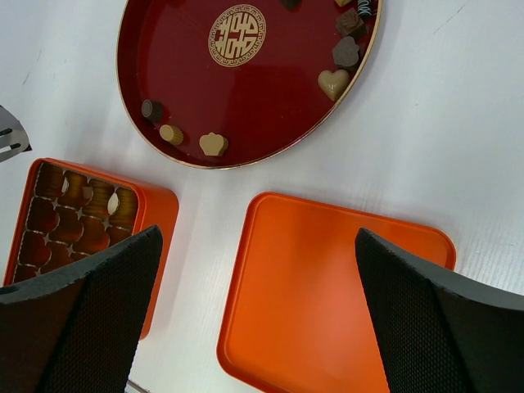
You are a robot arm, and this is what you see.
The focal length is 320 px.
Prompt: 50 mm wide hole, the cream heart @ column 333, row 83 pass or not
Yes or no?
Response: Yes

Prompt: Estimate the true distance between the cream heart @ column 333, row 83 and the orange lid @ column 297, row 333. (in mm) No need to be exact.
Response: 234

